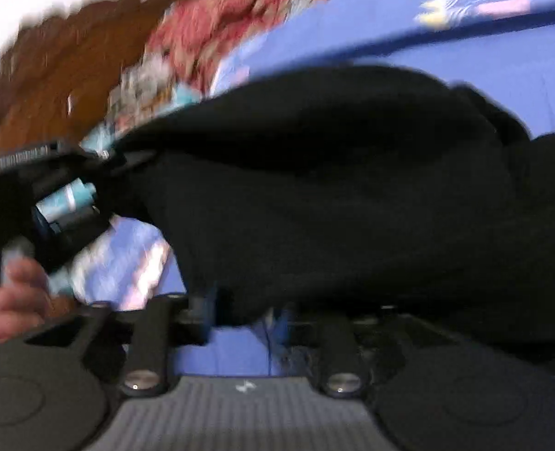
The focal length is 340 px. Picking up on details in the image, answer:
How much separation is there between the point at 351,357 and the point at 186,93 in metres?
0.763

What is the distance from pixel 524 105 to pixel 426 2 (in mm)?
238

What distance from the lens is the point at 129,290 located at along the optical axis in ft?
1.253

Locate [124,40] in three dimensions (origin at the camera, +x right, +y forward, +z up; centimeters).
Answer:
(-48.9, 92.0, 60.0)

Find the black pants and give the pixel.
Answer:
[342,198]

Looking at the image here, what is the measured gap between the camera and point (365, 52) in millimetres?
448

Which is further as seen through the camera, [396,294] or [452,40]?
[452,40]

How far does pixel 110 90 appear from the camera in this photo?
0.908 meters

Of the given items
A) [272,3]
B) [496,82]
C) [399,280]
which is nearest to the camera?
[399,280]

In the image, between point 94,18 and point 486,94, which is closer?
point 486,94

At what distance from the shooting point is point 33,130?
2.598ft

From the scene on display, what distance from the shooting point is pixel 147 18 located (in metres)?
0.960

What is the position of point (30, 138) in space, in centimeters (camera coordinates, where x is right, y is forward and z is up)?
(-71.6, 79.0, 24.7)

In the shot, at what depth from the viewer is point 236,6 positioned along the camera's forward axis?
71.5 cm

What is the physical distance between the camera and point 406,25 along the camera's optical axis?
1.252ft

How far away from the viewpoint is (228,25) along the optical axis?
74.0cm

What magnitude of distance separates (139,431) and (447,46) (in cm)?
45.5

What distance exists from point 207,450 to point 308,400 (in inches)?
0.80
